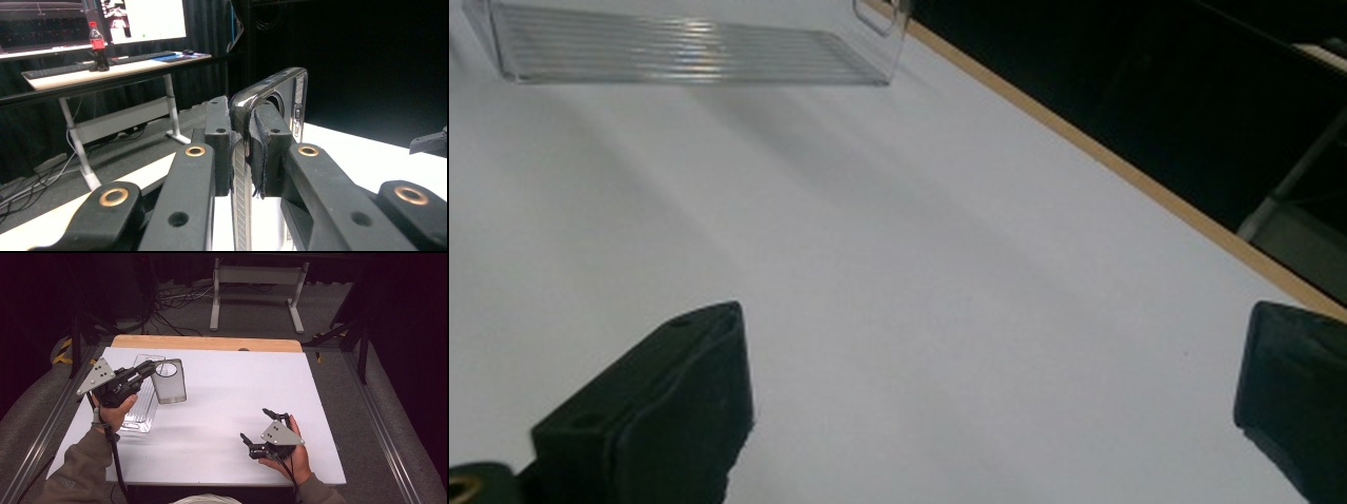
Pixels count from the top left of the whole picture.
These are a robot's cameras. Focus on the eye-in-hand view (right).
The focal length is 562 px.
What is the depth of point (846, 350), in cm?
22.0
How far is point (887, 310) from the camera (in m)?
0.245
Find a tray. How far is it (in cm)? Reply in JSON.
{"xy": [687, 42], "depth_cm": 37.2}
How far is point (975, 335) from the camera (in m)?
0.252
